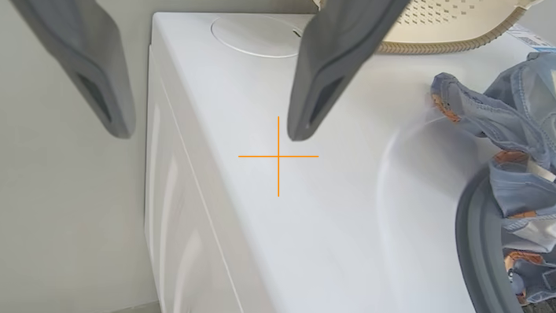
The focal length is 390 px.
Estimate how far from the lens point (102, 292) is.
29.4 in
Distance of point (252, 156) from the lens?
10.6 in
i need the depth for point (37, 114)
17.0 in
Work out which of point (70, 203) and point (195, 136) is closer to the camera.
point (195, 136)
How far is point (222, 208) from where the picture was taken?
9.9 in
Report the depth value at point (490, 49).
21.1 in
